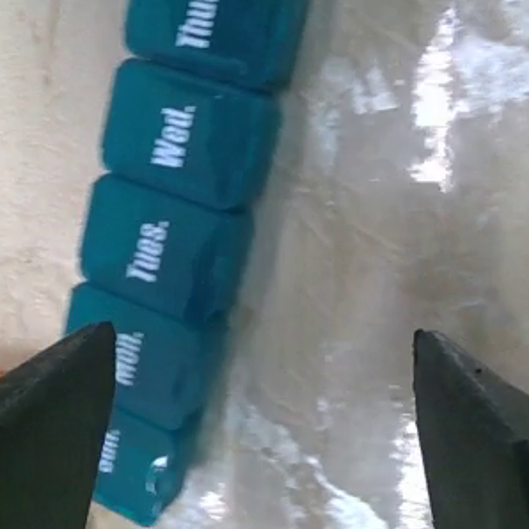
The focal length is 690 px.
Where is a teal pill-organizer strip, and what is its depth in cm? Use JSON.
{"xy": [189, 137], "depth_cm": 16.1}
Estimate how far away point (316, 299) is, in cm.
17.9
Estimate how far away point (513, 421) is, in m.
0.094
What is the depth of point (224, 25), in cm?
15.4
